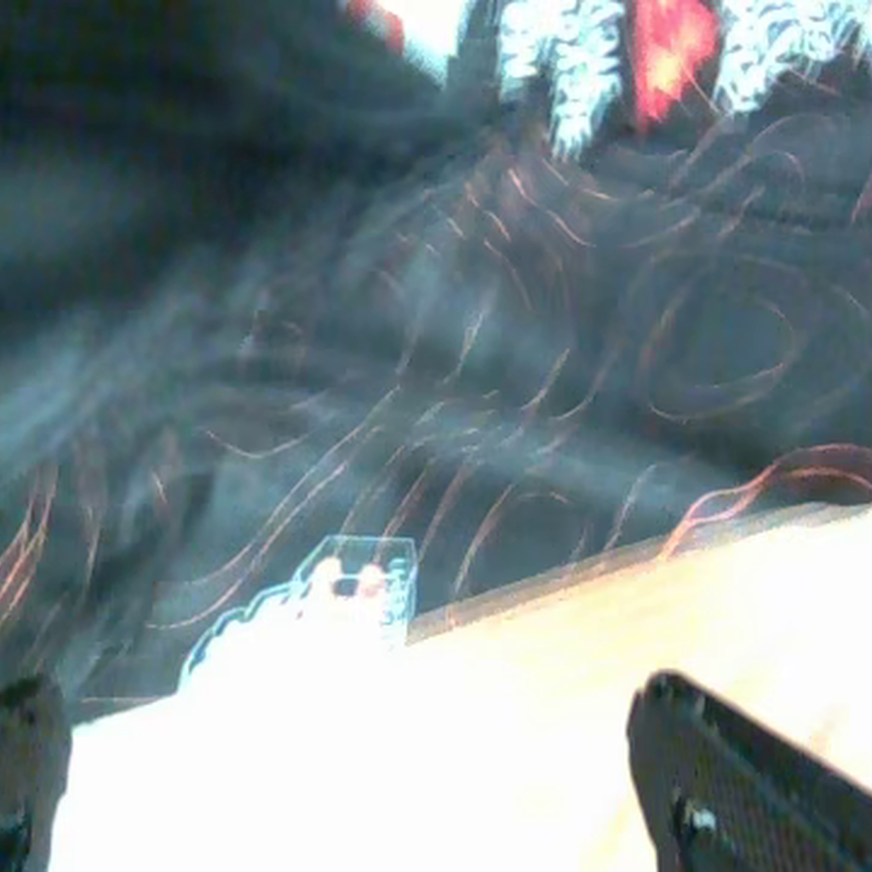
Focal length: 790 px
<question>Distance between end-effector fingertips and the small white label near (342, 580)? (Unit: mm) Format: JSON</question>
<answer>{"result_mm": 96}</answer>
